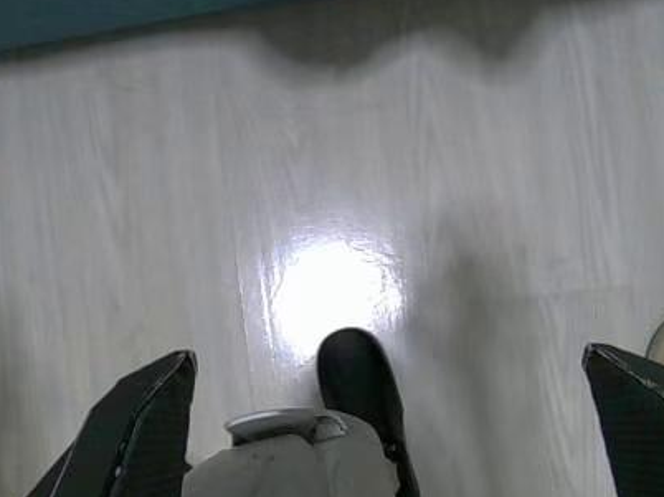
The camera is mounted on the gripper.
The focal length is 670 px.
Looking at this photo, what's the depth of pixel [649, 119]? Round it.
0.62 meters
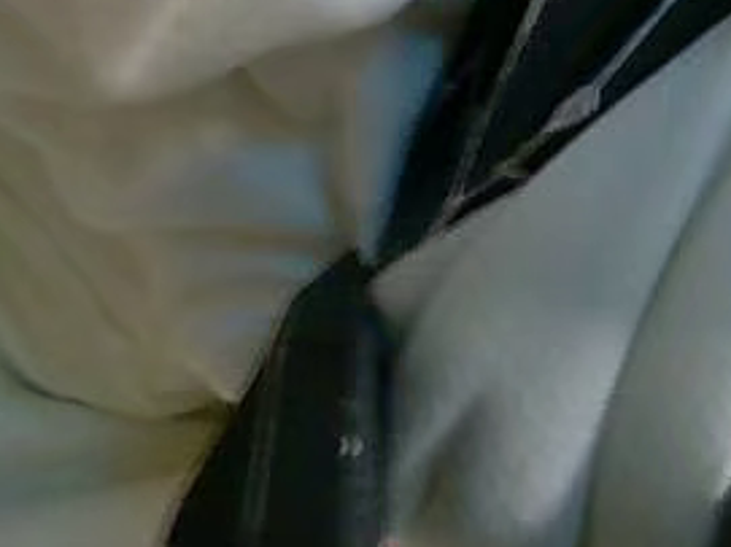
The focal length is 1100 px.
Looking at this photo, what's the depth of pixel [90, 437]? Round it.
0.14 meters
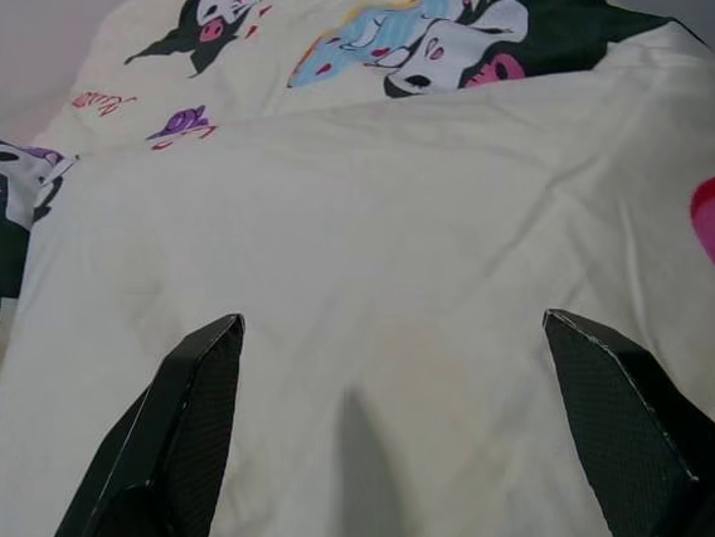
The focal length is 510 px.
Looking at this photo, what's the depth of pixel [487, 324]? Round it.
0.16 meters
